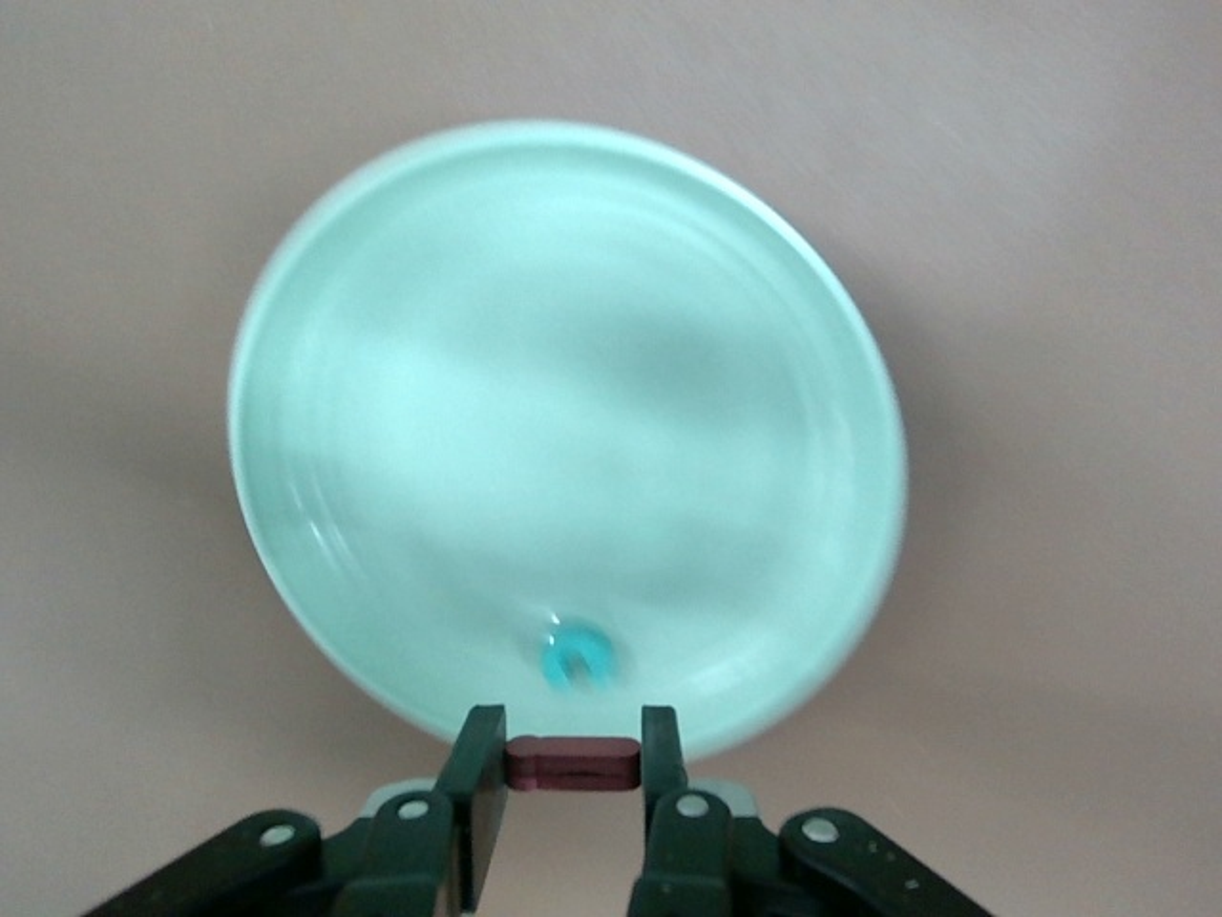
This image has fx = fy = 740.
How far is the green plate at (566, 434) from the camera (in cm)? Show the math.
Actual size ≈ 19.1 cm
Edges: (230, 411), (903, 457)
Size in the image = √((903 − 230)² + (457 − 411)²) = 675 px
Depth = focal length × actual size / size in the image = 740 × 19.1 / 675 = 20.9 cm
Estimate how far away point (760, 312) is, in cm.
20.6
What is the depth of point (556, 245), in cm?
20.9
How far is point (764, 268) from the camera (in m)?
0.198
